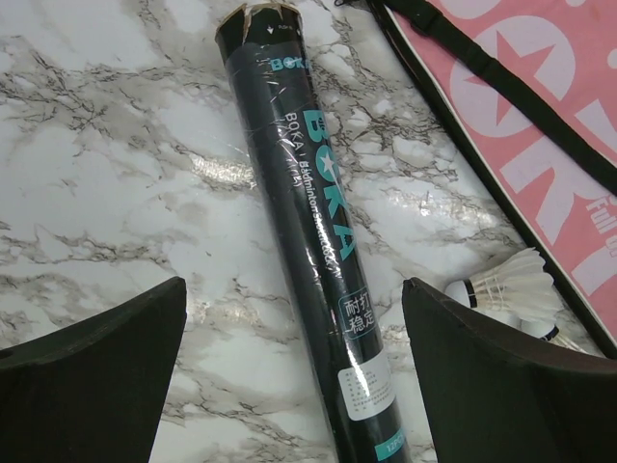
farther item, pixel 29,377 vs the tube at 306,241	The tube at 306,241.
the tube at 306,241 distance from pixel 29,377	22.2 cm.
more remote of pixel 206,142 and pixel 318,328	Pixel 206,142.
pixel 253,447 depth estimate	36.1 cm.
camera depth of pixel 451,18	31.6 cm.
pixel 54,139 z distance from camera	32.9 cm.
